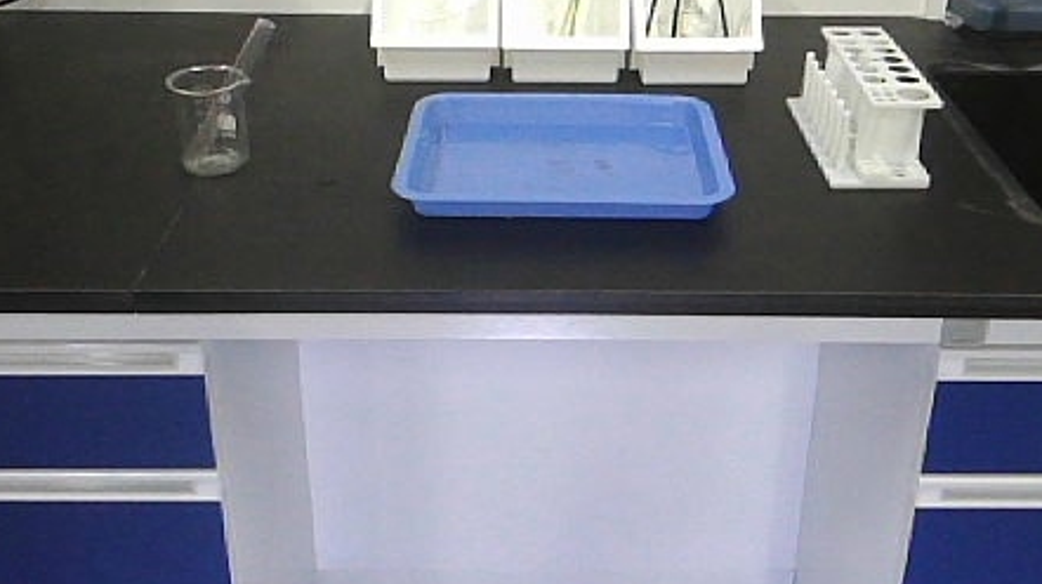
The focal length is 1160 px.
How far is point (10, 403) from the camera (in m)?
1.09
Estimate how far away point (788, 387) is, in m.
1.49
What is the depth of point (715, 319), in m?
1.02
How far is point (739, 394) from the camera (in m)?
1.49
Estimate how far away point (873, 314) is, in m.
1.02
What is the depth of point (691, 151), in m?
1.23
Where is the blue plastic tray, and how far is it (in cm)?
(463, 156), 123.9 cm
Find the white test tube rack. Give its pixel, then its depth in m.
(859, 111), 1.172 m
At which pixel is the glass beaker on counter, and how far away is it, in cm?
(213, 97), 120.1 cm
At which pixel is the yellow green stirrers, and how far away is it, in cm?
(571, 17), 156.4 cm
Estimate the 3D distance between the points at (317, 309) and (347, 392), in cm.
50.2
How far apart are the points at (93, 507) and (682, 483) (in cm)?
75.6
